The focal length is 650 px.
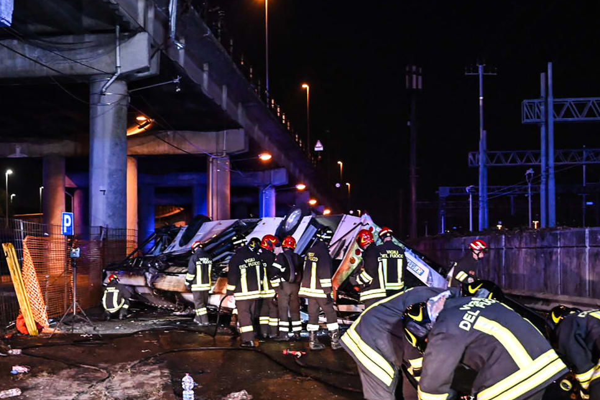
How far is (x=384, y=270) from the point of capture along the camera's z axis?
33.9ft

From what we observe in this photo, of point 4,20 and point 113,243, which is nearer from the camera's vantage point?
point 4,20

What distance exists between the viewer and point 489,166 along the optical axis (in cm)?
5264

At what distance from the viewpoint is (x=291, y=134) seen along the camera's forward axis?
40.3 metres

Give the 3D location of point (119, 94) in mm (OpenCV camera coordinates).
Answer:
(-5702, -3331, 20249)

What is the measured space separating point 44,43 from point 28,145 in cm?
1559

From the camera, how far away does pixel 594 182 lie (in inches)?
2387

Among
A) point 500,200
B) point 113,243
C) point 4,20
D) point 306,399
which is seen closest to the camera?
point 306,399

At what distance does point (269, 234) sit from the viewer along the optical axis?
45.2 ft

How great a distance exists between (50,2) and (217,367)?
479 inches

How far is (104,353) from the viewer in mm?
10393

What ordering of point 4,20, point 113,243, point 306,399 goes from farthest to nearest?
point 113,243 > point 4,20 > point 306,399

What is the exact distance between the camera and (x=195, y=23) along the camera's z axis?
21.4 m

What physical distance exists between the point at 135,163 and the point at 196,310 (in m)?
23.7

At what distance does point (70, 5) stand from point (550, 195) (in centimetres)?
1963

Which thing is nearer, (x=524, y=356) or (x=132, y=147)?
(x=524, y=356)

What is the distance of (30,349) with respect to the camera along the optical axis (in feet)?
34.3

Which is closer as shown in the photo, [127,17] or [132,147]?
[127,17]

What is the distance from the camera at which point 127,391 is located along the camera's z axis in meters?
7.76

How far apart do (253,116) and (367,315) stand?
28.5 metres

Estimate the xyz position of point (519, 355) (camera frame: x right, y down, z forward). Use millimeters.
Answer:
(1314, 940, 4048)

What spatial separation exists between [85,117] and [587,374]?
1050 inches

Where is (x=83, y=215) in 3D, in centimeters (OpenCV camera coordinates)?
(-1564, 111, 4593)
